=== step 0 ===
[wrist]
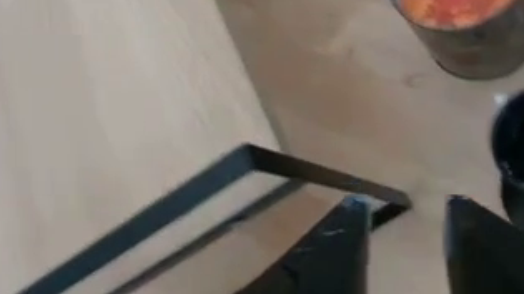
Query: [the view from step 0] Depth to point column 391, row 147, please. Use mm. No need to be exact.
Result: 347 mm
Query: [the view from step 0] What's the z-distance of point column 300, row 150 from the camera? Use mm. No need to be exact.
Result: 382 mm
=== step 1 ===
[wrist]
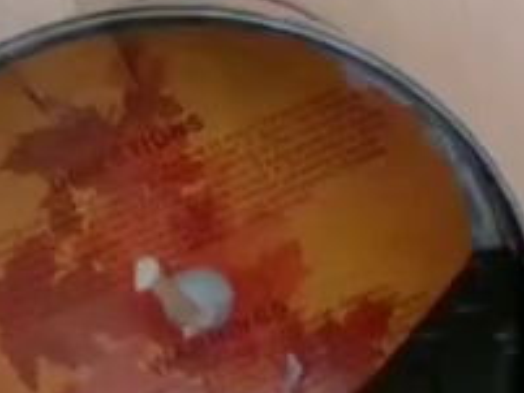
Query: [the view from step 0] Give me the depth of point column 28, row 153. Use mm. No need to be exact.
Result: 302 mm
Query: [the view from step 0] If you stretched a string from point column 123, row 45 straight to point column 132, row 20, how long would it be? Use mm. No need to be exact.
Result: 13 mm
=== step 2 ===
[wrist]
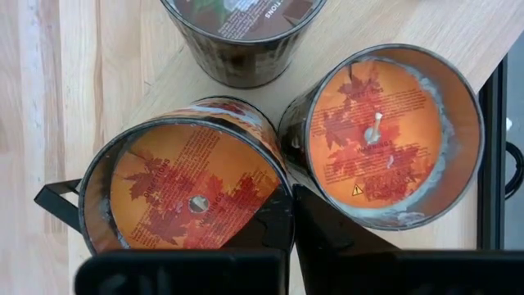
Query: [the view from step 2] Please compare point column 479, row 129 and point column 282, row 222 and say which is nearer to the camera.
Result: point column 282, row 222
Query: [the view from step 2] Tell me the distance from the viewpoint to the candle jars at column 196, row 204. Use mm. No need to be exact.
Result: 117 mm
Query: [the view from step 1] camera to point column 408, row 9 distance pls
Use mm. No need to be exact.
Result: 164 mm
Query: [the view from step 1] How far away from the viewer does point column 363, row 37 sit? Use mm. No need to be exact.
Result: 166 mm
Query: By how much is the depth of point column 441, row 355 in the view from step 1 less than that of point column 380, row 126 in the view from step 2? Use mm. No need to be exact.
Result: 51 mm
